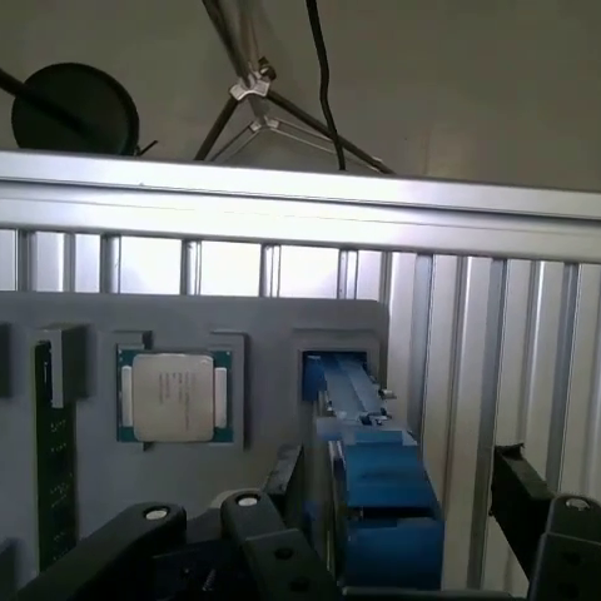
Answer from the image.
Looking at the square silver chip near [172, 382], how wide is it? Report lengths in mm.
Roughly 37 millimeters.

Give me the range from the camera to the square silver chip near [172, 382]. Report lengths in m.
It's 0.234 meters away.

